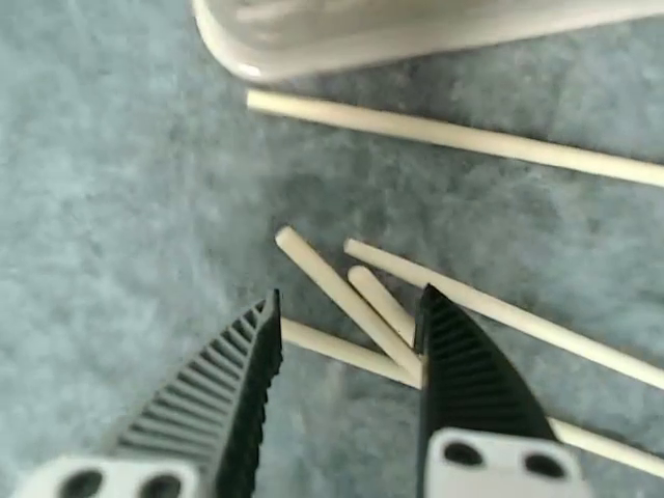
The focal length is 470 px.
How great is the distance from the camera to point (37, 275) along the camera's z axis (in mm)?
150

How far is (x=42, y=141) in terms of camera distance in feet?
0.47

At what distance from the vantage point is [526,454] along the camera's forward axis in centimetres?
7.6

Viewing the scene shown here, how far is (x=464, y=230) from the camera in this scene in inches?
5.84

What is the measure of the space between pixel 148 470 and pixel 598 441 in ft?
0.49

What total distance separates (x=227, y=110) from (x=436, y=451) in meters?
0.11

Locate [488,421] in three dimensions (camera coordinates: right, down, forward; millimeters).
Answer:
(28, 30, 85)

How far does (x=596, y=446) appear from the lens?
0.16m

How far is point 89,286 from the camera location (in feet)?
0.49

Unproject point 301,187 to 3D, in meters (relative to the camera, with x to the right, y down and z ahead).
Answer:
(-0.009, -0.020, 0.146)

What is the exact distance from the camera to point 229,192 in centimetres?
14.6

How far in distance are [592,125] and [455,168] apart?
0.04 m

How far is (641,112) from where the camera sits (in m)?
0.14

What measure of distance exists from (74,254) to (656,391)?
19.6 cm

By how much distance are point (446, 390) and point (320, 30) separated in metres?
0.11

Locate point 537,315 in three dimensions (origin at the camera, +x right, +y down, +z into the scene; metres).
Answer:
(0.067, 0.021, 0.152)

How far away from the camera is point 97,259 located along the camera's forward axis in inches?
5.88
